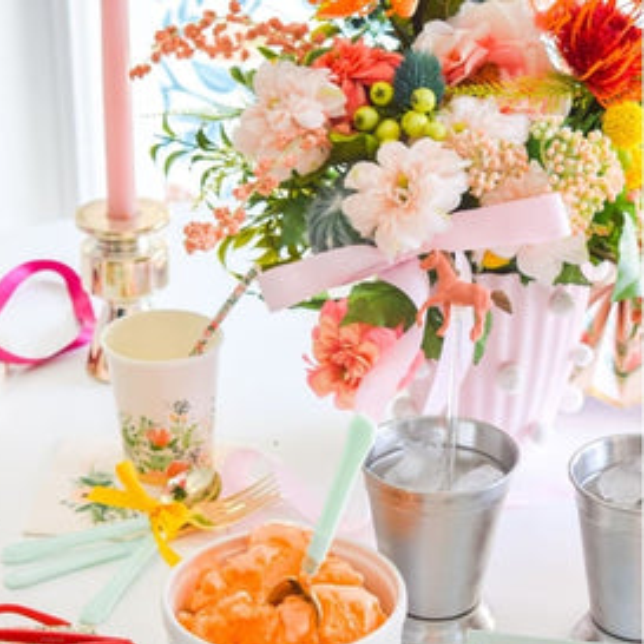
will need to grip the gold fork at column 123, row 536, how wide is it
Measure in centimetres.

approx. 2 cm

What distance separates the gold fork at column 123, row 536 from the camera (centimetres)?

approx. 147 cm

